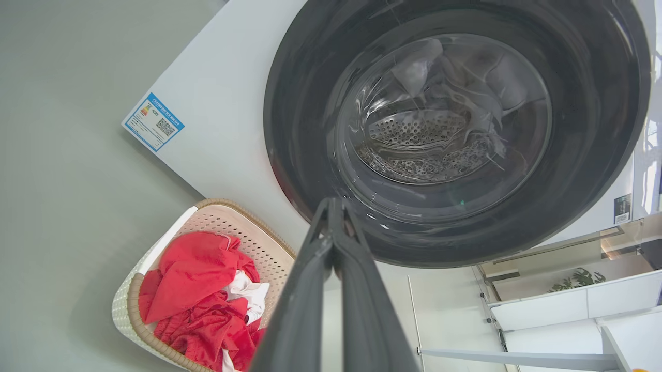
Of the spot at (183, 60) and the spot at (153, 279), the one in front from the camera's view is the spot at (183, 60).
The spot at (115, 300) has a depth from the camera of three hundred thirty-seven millimetres.
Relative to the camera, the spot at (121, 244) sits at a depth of four hundred twenty-three millimetres.
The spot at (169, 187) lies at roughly five hundred twenty-four millimetres from the camera.
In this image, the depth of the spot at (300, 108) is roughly three hundred forty-one millimetres.
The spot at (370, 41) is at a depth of two hundred eighty-five millimetres.
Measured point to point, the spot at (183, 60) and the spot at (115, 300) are three hundred forty-eight millimetres apart.
